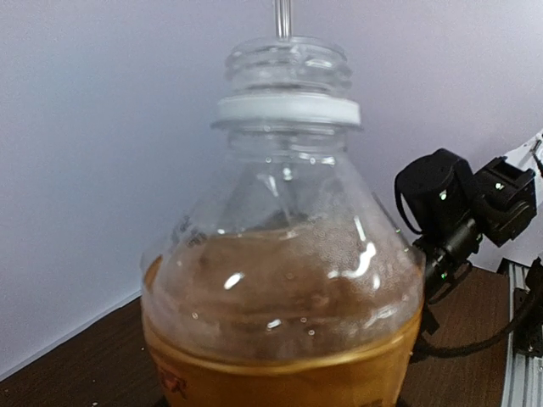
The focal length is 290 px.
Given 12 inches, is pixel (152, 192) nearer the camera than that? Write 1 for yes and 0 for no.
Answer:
0
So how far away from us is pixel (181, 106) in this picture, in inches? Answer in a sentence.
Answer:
The distance from the camera to pixel (181, 106) is 22 inches.
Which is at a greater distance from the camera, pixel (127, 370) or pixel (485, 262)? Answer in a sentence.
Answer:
Of pixel (127, 370) and pixel (485, 262), the one farther from the camera is pixel (485, 262).
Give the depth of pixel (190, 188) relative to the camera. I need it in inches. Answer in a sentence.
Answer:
The photo places pixel (190, 188) at a depth of 26 inches.
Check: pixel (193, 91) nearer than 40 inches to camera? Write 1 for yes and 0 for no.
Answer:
1
